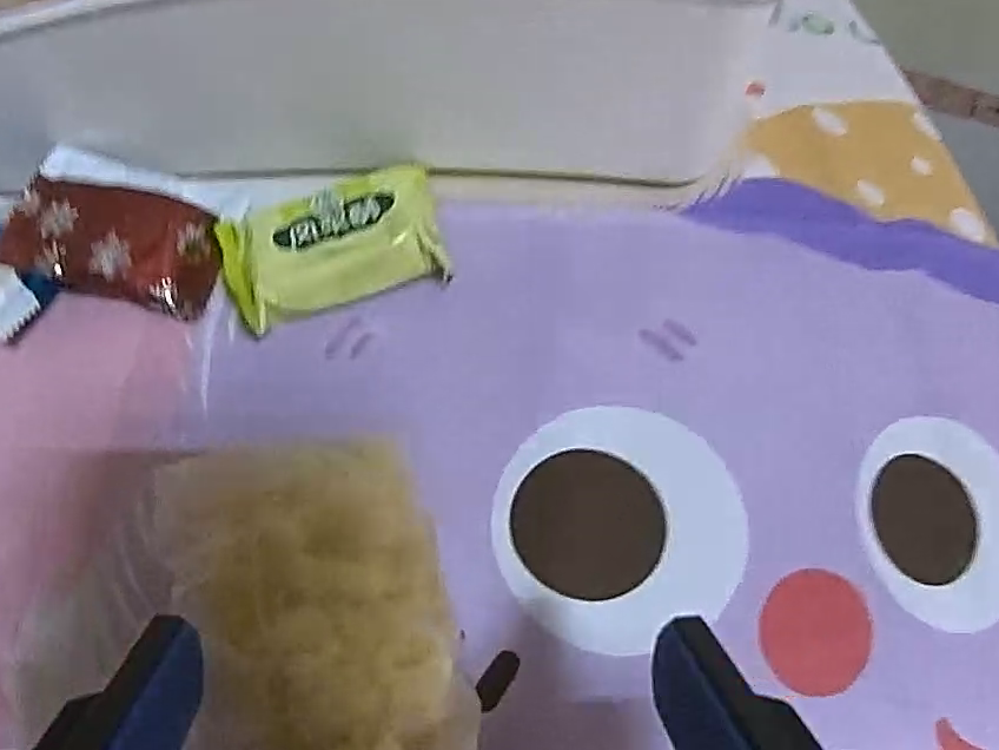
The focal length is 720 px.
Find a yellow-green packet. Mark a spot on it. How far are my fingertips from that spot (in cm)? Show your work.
Where the fingertips would meet: at (432, 632), depth: about 12.9 cm
Yellow-green packet: at (368, 235), depth: about 20.5 cm
Ahead = object depth - fingertip depth = 20.5 - 12.9 = 7.6 cm
Right of the fingertips: about -1.8 cm
Down from the fingertips: about -9.4 cm
Distance = sqrt(ahead^2 + right^2 + down^2) = sqrt(7.6^2 + (-1.8)^2 + (-9.4)^2) = 12.2 cm
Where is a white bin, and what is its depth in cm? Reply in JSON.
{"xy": [472, 59], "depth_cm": 18.9}
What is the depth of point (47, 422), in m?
0.204
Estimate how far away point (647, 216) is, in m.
0.226
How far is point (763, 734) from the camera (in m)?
0.079
